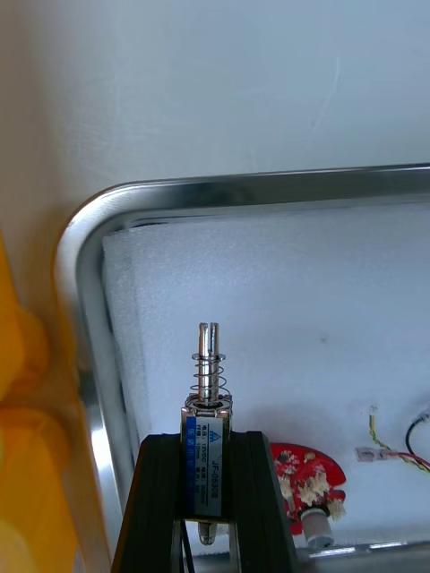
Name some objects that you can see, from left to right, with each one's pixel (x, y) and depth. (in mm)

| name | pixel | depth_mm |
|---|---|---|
| yellow plastic bin | [38, 534] | 144 |
| metal tray | [78, 260] | 146 |
| red circuit board | [298, 465] | 195 |
| white foam sheet | [323, 316] | 188 |
| wire connector | [364, 454] | 216 |

